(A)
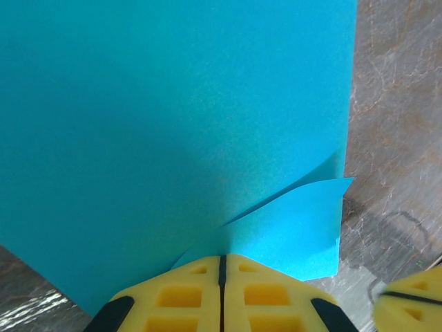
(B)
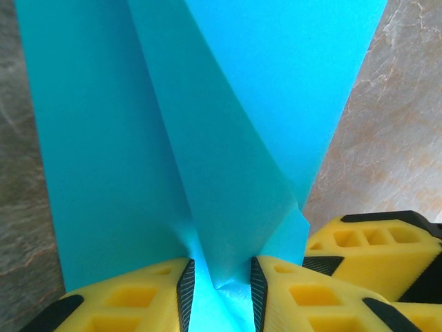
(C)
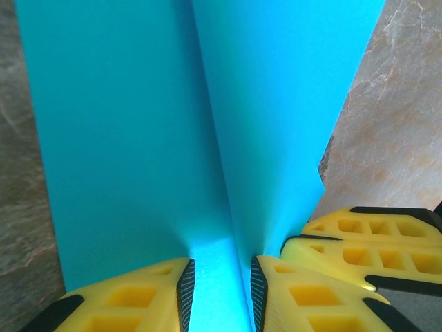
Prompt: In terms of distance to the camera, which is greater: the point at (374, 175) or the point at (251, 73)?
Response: Probably the point at (374, 175).

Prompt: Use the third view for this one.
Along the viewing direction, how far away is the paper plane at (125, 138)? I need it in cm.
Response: Around 5.7 centimetres.

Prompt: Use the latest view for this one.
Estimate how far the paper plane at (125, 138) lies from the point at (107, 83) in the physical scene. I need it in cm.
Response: My estimate is 1.2 centimetres.

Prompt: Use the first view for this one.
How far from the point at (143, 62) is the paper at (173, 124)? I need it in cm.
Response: 1.5 centimetres or so.

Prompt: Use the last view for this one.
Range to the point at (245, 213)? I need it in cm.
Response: Looks like 9.0 centimetres.

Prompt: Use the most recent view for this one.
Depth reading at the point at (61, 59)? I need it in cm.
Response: The point at (61, 59) sits about 4.4 centimetres away.

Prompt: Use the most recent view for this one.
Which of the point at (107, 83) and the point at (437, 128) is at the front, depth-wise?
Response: The closer one is the point at (107, 83).

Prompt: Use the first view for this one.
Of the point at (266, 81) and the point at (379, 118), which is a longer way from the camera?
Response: The point at (379, 118) is more distant.

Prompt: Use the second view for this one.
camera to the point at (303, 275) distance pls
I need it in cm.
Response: 7.4 centimetres from the camera.

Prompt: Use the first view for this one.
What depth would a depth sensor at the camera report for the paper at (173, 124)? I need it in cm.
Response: Close to 6.0 centimetres.

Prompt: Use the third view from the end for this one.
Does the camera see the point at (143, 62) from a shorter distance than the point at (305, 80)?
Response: yes

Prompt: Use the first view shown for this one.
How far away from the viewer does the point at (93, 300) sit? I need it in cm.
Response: I'd estimate 7.0 centimetres.

